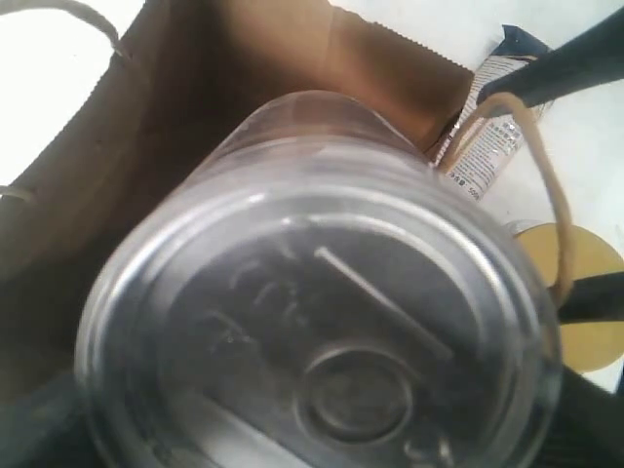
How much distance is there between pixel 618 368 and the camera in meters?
0.453

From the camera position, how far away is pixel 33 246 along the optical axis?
224 millimetres

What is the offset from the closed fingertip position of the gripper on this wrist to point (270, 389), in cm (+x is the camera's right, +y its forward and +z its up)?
(-0.7, -5.3, 0.7)

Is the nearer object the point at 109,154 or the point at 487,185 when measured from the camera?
the point at 109,154

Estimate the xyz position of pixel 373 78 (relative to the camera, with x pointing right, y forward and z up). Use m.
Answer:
(0.033, 0.250, 0.070)

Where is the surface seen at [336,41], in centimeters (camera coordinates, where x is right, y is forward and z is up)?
(1.3, 24.3, 8.6)

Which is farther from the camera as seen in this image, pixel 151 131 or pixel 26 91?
pixel 26 91

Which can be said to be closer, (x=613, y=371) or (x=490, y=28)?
(x=613, y=371)

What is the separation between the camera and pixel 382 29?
22.2cm

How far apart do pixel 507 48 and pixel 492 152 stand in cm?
11.7

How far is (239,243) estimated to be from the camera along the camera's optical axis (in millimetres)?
70

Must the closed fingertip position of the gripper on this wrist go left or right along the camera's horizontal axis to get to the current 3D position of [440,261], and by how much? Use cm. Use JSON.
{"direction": "right", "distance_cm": 1.7}

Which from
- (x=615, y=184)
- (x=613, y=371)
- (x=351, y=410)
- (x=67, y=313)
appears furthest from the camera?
(x=615, y=184)

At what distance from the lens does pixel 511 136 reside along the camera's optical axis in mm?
485

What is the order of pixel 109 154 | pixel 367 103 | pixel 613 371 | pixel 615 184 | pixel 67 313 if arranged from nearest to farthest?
pixel 109 154, pixel 367 103, pixel 67 313, pixel 613 371, pixel 615 184

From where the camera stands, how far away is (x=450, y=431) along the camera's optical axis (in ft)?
0.218

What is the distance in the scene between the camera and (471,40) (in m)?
0.529

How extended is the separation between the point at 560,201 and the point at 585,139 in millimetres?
83

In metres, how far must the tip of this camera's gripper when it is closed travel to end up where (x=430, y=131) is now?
0.168

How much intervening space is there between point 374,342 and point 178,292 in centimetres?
2.9

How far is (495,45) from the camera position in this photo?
0.528m

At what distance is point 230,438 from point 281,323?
1.7cm

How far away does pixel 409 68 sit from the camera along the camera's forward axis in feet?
0.758

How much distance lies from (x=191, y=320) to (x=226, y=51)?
0.252m

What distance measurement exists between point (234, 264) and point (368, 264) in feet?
0.064

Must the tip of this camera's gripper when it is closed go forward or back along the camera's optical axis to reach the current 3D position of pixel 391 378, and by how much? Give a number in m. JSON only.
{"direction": "back", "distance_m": 0.053}

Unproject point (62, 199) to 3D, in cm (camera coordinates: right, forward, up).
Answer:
(-11.5, 22.5, 0.6)
